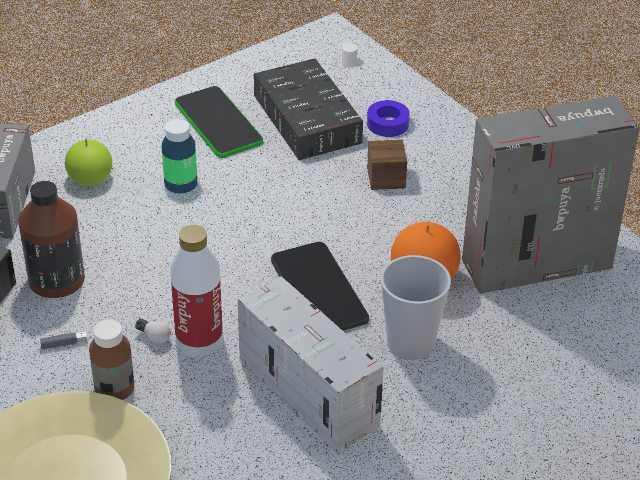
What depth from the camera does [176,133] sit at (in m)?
1.84

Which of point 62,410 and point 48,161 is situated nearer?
point 62,410

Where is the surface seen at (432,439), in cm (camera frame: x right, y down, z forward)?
(12.1, 21.5, 159.1)

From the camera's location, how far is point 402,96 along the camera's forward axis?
6.739 feet

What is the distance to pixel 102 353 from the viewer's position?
5.193 ft

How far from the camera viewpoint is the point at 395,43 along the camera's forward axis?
3310 millimetres

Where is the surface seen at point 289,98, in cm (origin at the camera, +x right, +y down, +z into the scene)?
(-4.1, -19.0, 198.2)

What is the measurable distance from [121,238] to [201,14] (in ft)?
5.39

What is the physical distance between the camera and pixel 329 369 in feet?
5.04

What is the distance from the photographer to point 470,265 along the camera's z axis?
1.77 metres

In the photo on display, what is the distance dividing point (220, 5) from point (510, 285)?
5.960 feet

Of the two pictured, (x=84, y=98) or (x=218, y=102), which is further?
(x=84, y=98)

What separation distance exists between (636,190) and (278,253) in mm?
1329

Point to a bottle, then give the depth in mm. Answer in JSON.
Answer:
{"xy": [179, 157], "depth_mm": 1854}

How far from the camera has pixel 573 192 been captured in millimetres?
1690

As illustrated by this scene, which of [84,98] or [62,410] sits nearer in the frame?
[62,410]

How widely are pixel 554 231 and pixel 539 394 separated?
0.661 feet

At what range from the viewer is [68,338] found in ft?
5.52
